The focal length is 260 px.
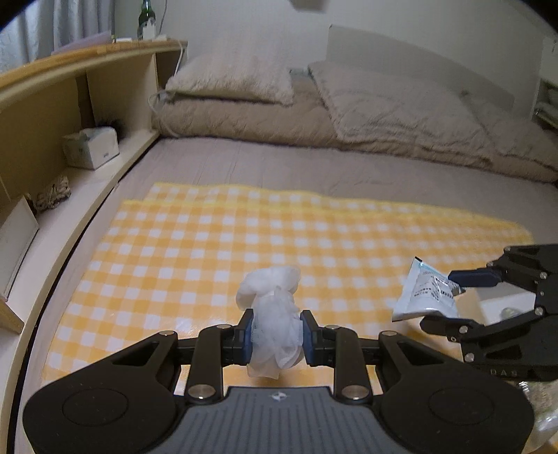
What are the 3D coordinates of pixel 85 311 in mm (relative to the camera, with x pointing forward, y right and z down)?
(264, -251, 74)

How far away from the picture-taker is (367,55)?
2.671 feet

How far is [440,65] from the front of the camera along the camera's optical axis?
0.797 m

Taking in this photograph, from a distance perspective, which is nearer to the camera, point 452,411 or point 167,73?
point 452,411

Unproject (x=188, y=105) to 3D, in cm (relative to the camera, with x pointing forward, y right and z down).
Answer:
(63.3, -26.4, -43.5)

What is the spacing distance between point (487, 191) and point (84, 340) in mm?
1067

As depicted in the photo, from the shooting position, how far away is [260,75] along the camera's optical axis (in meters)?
0.638

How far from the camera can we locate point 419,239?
447 millimetres

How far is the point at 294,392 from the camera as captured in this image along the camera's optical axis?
62 millimetres

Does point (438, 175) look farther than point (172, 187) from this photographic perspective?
Yes

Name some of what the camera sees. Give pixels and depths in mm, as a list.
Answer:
- white crumpled cloth wad (274, 314): 130 mm
- yellow checked mat (209, 244): 387 mm

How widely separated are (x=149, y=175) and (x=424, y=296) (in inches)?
22.27

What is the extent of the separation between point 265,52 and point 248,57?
10.7 cm

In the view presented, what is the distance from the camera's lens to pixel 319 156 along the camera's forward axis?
67.4 cm

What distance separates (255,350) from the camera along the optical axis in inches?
4.89

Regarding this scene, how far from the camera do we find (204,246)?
1.252ft

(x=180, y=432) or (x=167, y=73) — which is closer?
(x=180, y=432)

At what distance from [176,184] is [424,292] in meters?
0.481
